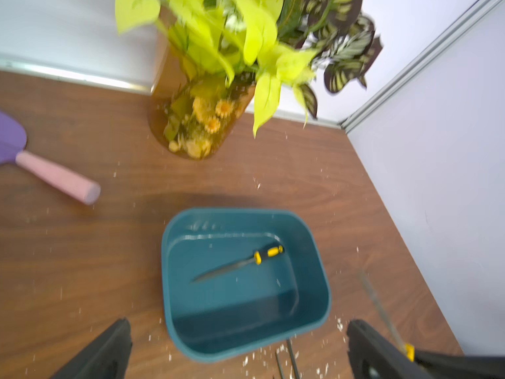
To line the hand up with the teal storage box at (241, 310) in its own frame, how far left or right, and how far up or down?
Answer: 0.7 cm to the right, then 19.8 cm down
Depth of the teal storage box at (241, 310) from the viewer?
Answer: 32.8 cm
